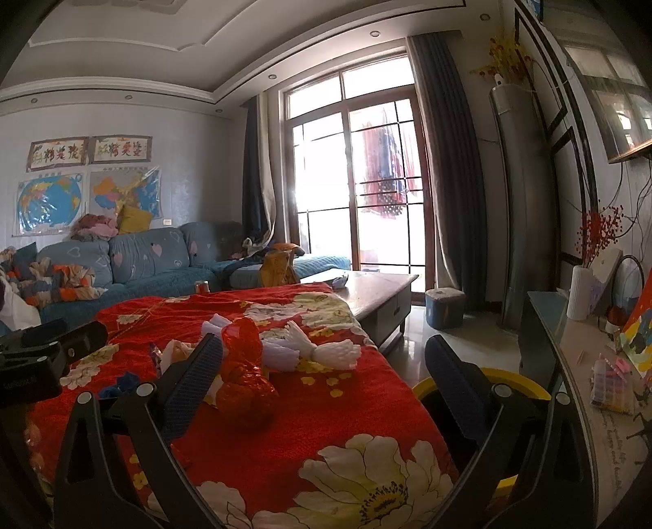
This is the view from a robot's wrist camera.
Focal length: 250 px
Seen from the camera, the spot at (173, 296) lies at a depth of 177.6cm.
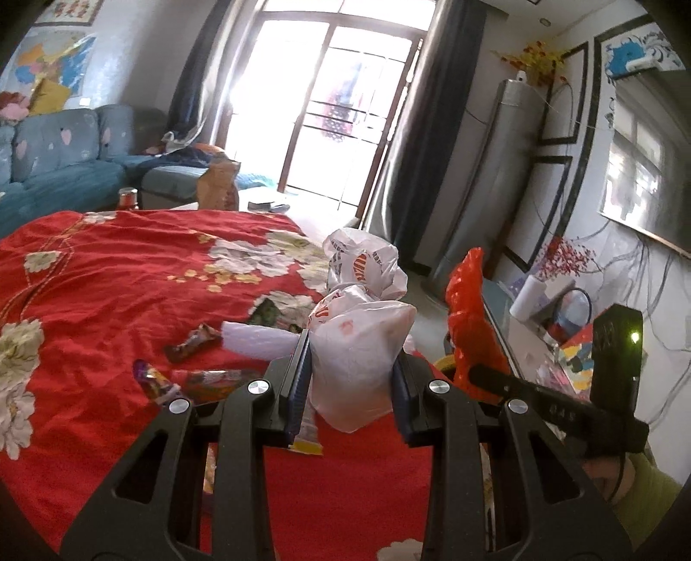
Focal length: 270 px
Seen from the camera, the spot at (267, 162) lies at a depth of 235.3cm.
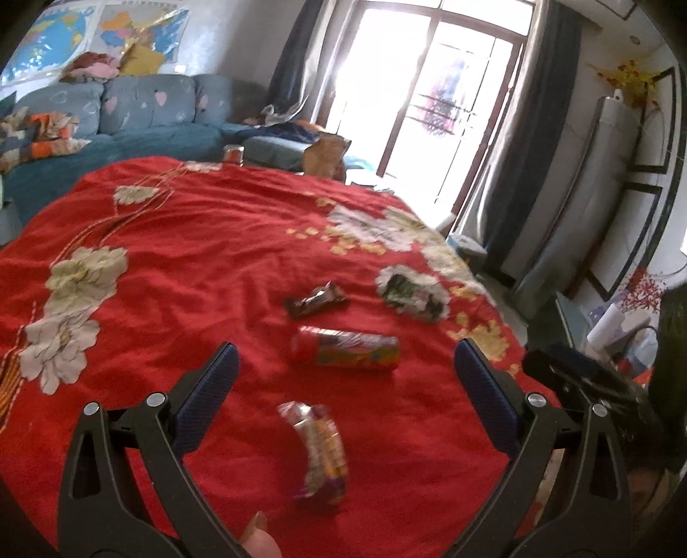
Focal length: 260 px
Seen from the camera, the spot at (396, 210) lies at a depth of 59.8cm.
